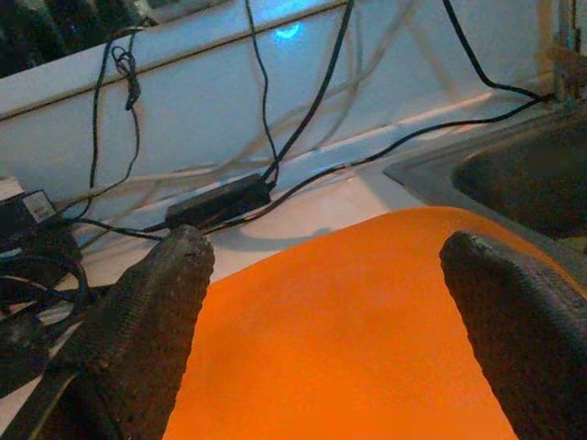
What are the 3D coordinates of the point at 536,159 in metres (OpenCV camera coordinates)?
(0.283, -0.077, 0.427)

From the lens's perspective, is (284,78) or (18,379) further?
(284,78)

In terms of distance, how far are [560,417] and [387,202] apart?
0.33 m

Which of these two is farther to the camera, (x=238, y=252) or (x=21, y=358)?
(x=238, y=252)

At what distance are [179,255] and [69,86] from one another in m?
0.46

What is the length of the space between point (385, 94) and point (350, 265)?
31.2cm

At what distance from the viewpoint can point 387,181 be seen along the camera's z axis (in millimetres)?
418

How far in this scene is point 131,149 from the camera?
0.47 m

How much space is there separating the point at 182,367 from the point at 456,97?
1.705 feet

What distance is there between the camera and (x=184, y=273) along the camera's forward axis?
8.2 centimetres

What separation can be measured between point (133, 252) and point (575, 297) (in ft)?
1.48

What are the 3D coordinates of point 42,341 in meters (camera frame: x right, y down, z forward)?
(-0.197, 0.091, 0.288)

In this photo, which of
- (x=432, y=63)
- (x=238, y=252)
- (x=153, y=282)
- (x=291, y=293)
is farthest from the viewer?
(x=432, y=63)

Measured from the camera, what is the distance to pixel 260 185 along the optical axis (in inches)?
18.06

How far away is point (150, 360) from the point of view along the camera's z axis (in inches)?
2.62

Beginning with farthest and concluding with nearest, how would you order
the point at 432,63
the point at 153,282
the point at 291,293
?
the point at 432,63, the point at 291,293, the point at 153,282

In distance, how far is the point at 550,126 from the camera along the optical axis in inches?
16.65

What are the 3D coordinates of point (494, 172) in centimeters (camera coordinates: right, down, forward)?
(23.1, -6.1, 42.2)

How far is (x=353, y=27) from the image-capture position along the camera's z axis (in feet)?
1.43

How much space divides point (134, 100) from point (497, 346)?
0.42m

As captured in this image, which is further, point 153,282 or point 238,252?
point 238,252

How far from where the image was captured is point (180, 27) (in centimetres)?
41.6

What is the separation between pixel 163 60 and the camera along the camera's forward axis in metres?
0.43
